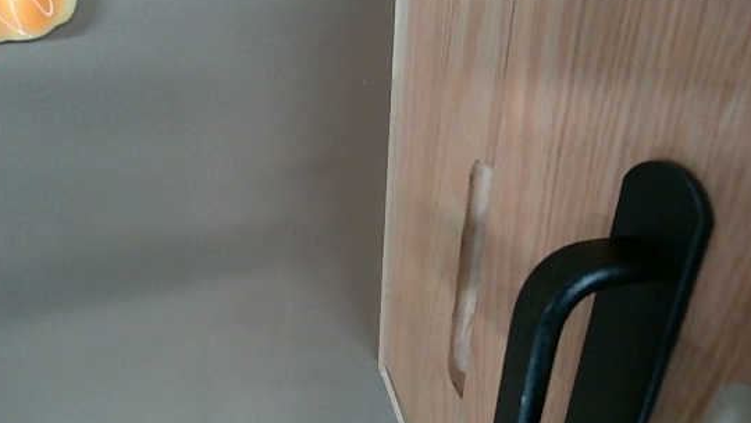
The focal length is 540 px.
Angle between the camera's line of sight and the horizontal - 64°
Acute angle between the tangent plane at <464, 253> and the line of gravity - 0°
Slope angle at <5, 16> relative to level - 24°
